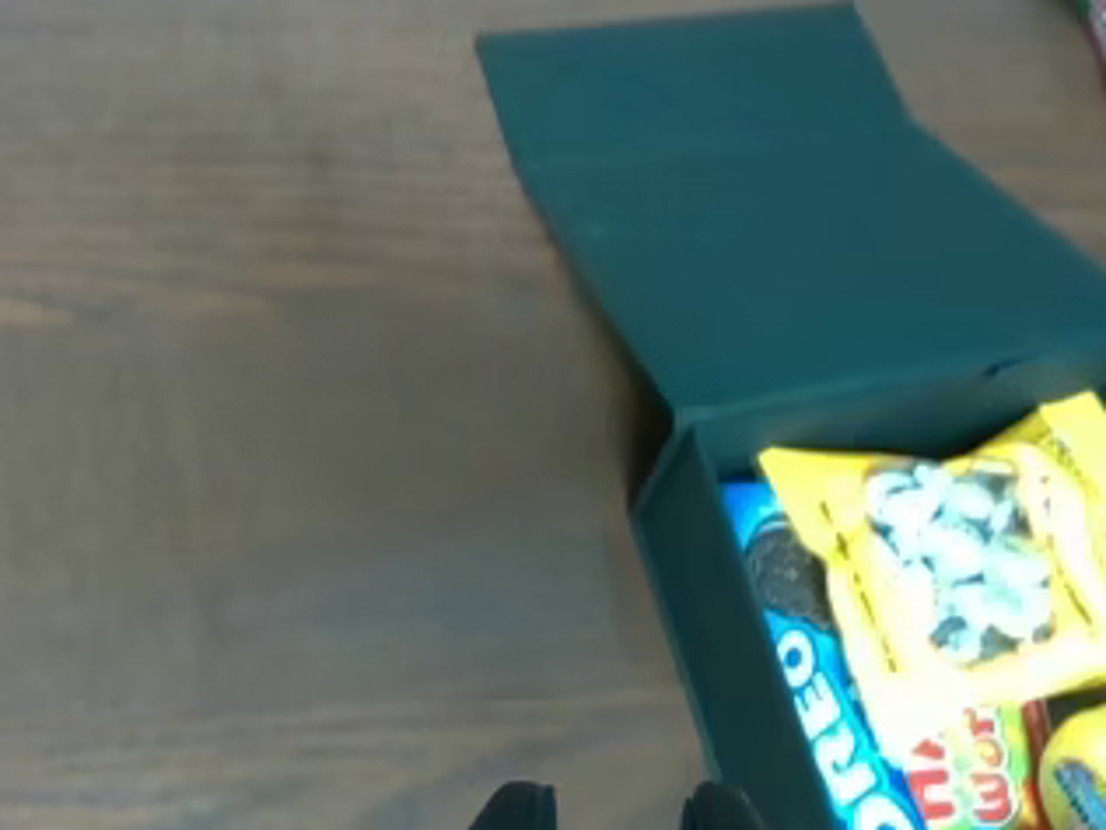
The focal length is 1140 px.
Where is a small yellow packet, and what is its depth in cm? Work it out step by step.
Location: (1016, 562)
Endpoints: (979, 449), (1035, 699)
Apparent span = √((1035 - 979)² + (699 - 449)²) = 256 px
Real span ≈ 9.2 cm
Distance from the camera = focal length × real span / apparent span = 1140 × 9.2 / 256 = 41.0 cm
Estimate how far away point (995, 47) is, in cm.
58.5
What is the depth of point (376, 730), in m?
0.385
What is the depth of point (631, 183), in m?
0.494
